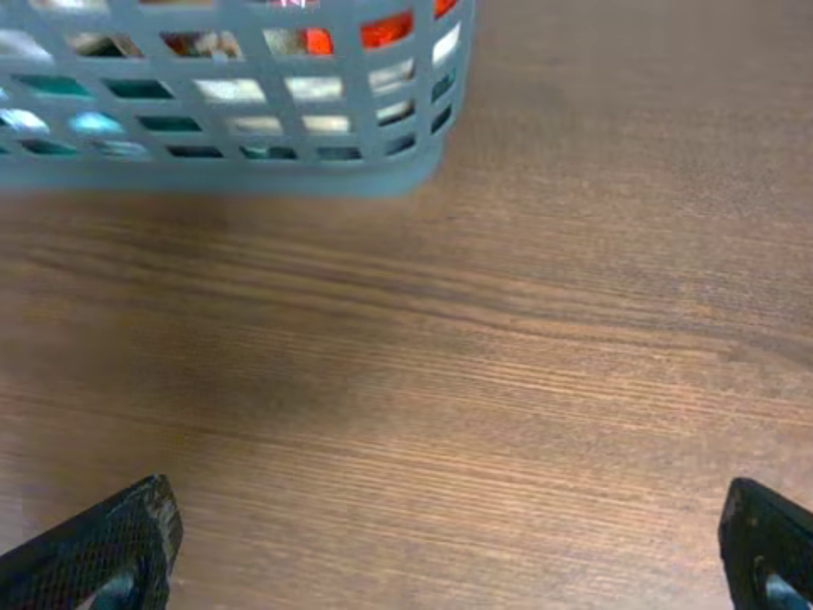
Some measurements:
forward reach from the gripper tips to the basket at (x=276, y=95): 16.2 centimeters
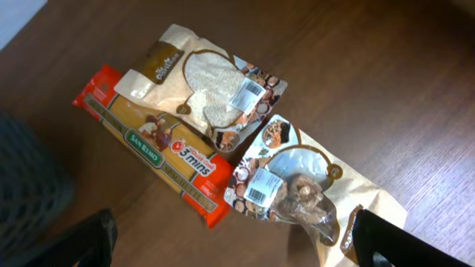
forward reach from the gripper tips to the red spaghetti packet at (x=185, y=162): 23.2 centimeters
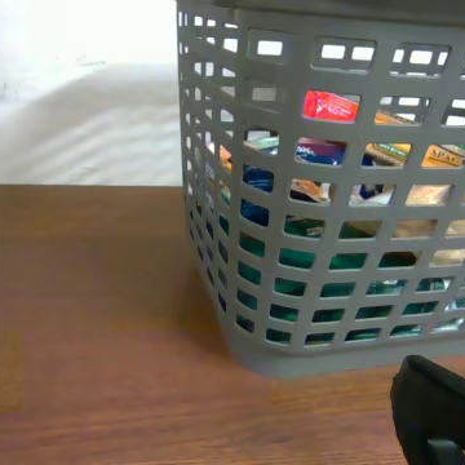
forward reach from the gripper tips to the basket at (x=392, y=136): 13.6 centimeters
